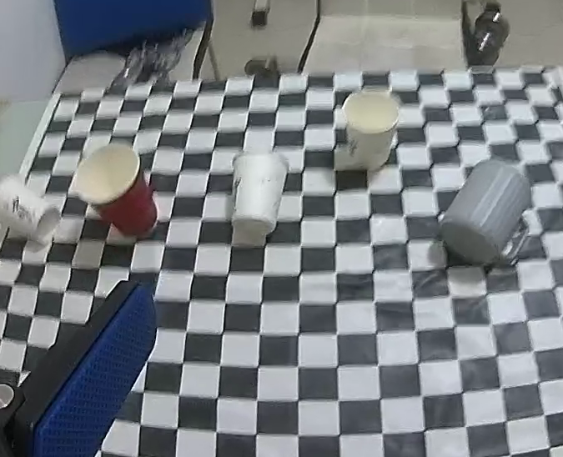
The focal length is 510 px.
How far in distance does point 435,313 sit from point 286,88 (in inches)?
16.90

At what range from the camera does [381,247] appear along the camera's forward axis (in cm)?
63.5

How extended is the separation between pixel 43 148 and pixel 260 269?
44.4cm

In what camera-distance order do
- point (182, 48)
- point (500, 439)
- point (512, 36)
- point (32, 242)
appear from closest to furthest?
point (500, 439) → point (32, 242) → point (182, 48) → point (512, 36)

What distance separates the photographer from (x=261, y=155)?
64.9cm

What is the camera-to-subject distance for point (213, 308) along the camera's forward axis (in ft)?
2.032

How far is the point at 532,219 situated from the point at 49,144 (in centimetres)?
75.5

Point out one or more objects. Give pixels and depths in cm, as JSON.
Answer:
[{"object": "grey mug", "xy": [482, 212], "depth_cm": 55.3}, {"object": "white paper cup", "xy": [258, 195], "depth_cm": 62.9}, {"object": "red cup", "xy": [118, 188], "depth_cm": 60.2}, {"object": "checkered table", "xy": [339, 349], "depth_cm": 57.3}]

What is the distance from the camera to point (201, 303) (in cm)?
62.6

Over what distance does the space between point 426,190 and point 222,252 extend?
28.1 centimetres

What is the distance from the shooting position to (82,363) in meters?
0.091

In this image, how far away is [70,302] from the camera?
0.643 metres

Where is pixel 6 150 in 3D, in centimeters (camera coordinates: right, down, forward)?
(-49.4, -11.5, 81.5)

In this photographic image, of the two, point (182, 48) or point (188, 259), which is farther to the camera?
point (182, 48)

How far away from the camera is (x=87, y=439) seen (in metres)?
0.088

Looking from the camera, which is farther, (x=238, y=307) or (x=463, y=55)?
(x=463, y=55)

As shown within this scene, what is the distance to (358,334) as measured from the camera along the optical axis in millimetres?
579

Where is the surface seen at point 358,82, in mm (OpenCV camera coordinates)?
(121, -233, 793)
